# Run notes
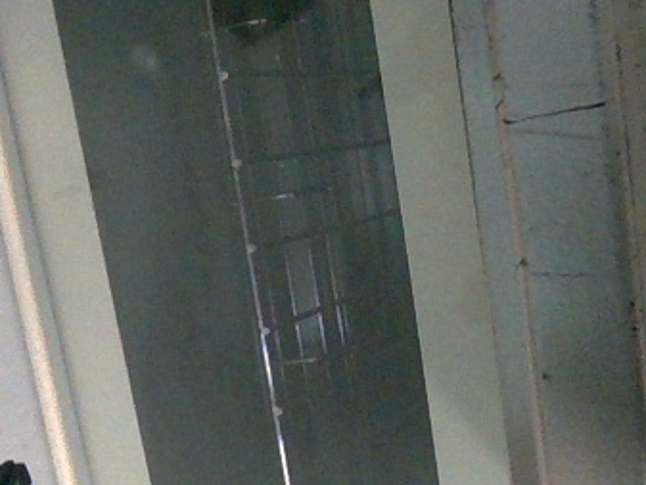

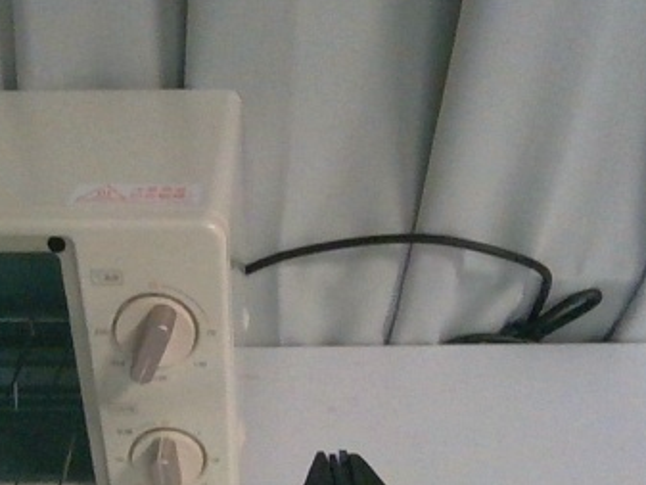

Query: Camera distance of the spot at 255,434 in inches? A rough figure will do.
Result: 19
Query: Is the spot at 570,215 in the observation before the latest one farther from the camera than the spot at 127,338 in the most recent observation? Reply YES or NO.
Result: NO
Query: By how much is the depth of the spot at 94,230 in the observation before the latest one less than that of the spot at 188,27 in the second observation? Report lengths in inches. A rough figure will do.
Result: 11
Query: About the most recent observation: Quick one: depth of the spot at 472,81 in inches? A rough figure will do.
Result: 19
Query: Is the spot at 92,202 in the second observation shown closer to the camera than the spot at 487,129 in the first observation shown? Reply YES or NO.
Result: NO
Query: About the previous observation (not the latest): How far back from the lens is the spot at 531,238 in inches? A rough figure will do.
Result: 4
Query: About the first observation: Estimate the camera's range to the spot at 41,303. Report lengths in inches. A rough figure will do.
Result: 8
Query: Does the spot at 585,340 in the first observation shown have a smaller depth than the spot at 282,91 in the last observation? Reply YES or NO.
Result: YES
